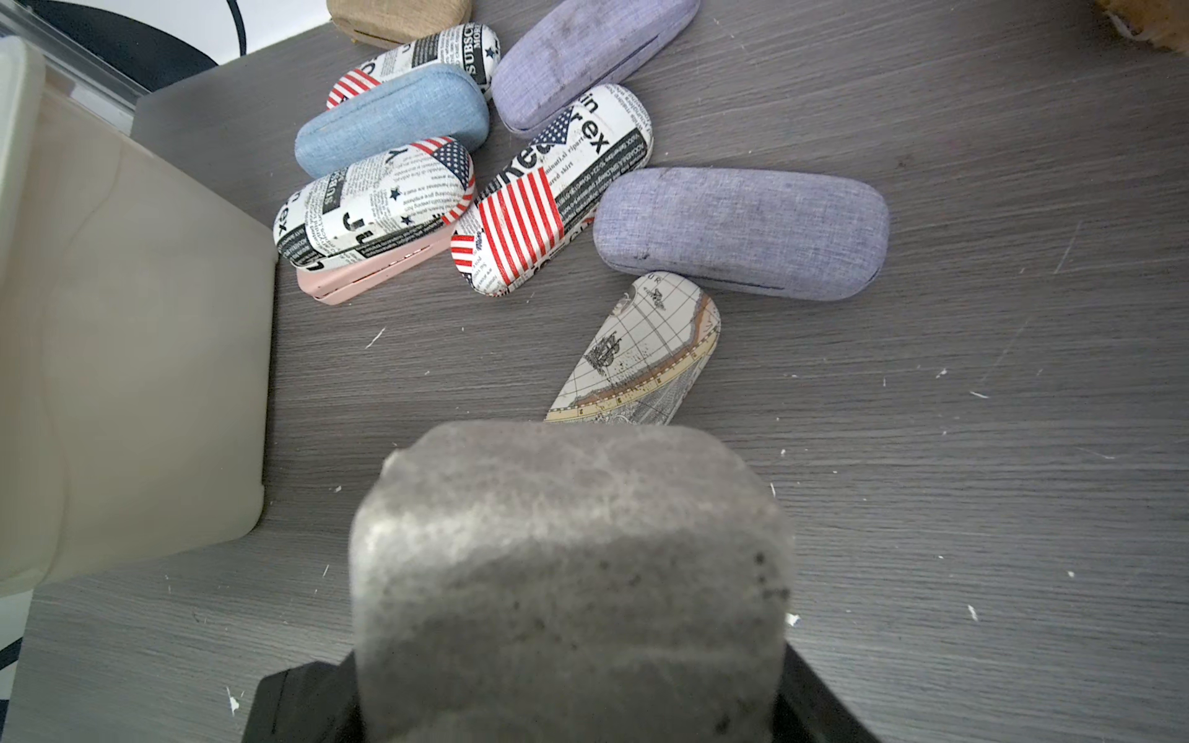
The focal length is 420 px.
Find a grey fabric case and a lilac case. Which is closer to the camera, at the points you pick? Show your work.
Grey fabric case: at (774, 233), depth ≈ 21.8 cm
Lilac case: at (592, 42), depth ≈ 27.5 cm
Compare the depths: 21.8 < 27.5
Answer: grey fabric case
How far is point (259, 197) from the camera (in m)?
0.424
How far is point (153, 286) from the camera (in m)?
0.288
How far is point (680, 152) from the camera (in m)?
0.283
